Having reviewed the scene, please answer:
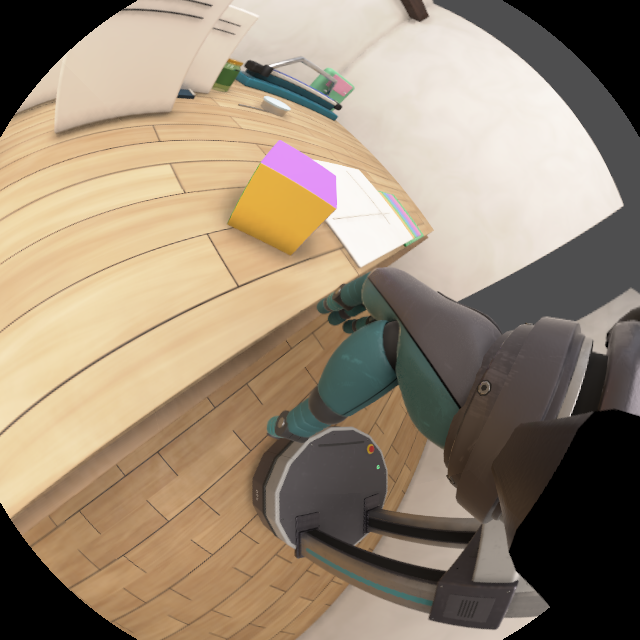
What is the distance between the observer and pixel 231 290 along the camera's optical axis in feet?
0.73

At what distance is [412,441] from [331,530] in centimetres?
111.7

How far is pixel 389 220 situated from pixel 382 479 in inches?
43.18

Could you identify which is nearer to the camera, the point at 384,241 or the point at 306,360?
the point at 384,241

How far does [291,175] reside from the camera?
0.20 m

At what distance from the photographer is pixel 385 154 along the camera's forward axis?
1.47m

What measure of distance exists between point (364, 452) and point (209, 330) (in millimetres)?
928

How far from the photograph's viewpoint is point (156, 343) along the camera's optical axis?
15.5cm

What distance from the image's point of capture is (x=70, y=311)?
0.342 ft

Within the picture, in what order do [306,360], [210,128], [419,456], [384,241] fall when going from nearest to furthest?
1. [210,128]
2. [384,241]
3. [306,360]
4. [419,456]

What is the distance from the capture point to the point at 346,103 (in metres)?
1.35

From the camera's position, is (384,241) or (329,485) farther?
(329,485)

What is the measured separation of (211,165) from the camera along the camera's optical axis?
0.27 m

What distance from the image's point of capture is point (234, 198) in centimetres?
27.4

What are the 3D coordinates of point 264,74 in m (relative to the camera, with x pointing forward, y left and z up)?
(0.542, 0.256, 1.132)

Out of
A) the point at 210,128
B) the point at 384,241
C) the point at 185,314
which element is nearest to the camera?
the point at 185,314

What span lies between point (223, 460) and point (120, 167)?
96.2cm

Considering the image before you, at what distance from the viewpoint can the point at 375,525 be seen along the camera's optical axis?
643 mm

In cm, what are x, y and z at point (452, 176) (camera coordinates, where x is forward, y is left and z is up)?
(126.0, -103.4, 112.0)

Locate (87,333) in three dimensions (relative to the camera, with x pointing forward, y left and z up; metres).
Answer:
(0.113, 0.196, -0.011)

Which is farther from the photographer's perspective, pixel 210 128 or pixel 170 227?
pixel 210 128

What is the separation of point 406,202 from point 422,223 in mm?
144

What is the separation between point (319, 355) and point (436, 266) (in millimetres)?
1276
